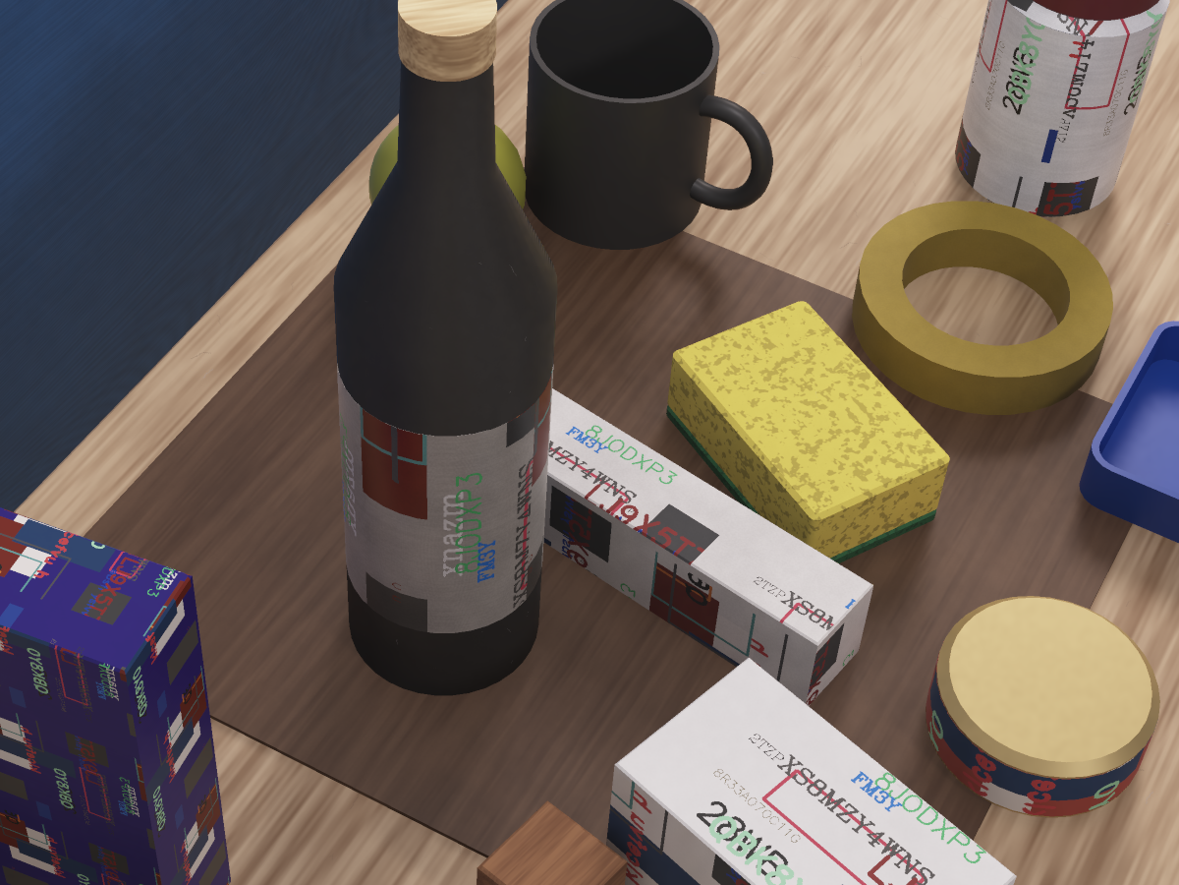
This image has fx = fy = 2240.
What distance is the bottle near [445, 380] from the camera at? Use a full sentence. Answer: The picture puts the bottle near [445, 380] at a depth of 74.2 cm.
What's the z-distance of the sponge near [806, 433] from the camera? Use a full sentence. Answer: Looking through the camera, the sponge near [806, 433] is about 92.3 cm away.
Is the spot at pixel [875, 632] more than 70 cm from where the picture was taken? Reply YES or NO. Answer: YES
